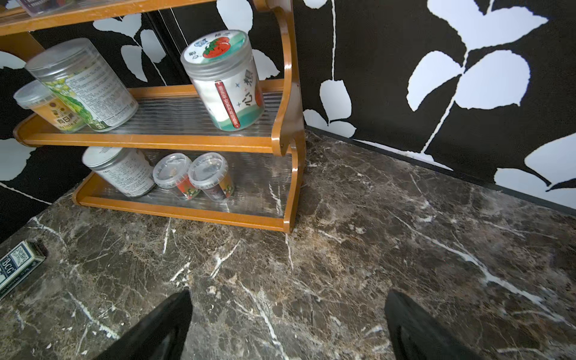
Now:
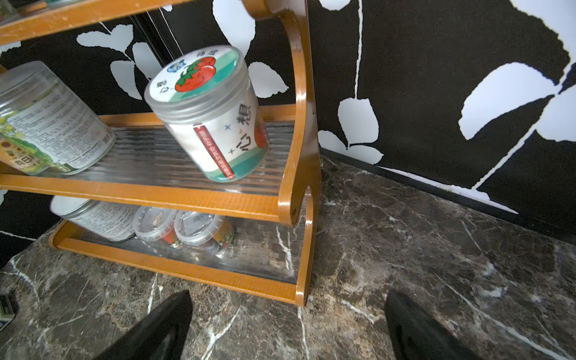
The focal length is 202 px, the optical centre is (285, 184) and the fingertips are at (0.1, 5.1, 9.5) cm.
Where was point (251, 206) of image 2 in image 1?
[252, 142]
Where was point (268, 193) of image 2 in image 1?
[264, 135]
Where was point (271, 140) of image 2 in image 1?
[266, 105]
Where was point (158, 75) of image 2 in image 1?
[189, 48]
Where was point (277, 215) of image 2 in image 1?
[270, 147]
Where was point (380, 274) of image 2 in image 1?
[348, 212]
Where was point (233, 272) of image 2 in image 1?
[235, 213]
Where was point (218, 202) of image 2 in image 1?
[229, 142]
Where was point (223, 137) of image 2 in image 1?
[234, 92]
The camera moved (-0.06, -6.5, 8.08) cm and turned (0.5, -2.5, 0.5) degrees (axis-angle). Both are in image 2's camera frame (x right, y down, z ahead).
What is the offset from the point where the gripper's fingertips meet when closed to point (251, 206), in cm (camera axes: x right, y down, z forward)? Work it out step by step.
Same point in image 1: (252, 142)
Lens distortion: small, but non-square pixels can throw off triangulation
Depth by eye ≈ 18.2 cm
Right of the camera ≈ -3.0 cm
Down from the camera ≈ 1.8 cm
Offset = (right, down, depth) - fingertips = (-3.0, 1.8, 18.2) - (0.1, 5.1, 9.5) = (-3.1, -3.3, 8.7) cm
Is that point where the fingertips would close? no
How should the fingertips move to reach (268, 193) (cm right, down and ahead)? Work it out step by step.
Same point in image 1: (264, 135)
Lens distortion: small, but non-square pixels can throw off triangulation
Depth by eye ≈ 18.7 cm
Right of the camera = (x - centre x) * depth / focal length = (268 - 285) * 18.7 / 202 = -1.6 cm
Down from the camera = (y - centre y) * depth / focal length = (193 - 184) * 18.7 / 202 = 0.8 cm
Offset = (right, down, depth) - fingertips = (-1.6, 0.8, 18.7) - (0.1, 5.1, 9.5) = (-1.7, -4.3, 9.2) cm
Is that point where the fingertips would close? no
